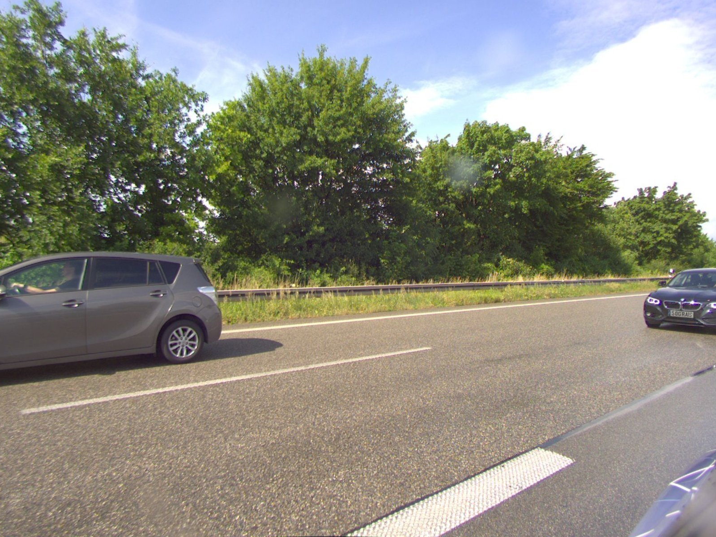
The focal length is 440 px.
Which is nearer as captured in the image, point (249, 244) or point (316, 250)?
point (316, 250)

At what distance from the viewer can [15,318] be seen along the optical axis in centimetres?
509

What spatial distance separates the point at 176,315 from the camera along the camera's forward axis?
6184mm

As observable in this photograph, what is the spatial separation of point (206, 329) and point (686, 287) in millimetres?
10654

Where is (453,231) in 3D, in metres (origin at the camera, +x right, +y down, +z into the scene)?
(4.98, -1.90, 23.77)

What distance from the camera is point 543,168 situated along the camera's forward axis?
2447cm

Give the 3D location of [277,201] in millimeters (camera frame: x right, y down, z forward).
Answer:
(-3241, -2591, 17613)

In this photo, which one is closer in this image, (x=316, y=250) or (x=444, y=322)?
(x=444, y=322)

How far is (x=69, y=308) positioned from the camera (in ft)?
17.9

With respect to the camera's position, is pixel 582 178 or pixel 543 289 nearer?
pixel 543 289

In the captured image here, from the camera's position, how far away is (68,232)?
11.4 metres

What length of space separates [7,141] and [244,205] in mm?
7902

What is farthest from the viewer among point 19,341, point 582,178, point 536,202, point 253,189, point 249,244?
point 582,178

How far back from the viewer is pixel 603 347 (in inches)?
320

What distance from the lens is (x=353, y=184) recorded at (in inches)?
753

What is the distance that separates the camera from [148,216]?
15764mm

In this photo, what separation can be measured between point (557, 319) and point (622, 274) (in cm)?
2590

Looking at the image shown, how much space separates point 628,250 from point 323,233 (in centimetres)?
3022

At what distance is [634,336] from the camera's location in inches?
376

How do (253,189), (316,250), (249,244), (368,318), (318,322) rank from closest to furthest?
(318,322), (368,318), (253,189), (316,250), (249,244)

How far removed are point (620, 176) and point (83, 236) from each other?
31713 mm

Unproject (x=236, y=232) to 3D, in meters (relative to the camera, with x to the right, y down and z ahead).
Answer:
(-5.87, -1.70, 21.13)

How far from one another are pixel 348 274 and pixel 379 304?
12.3 ft
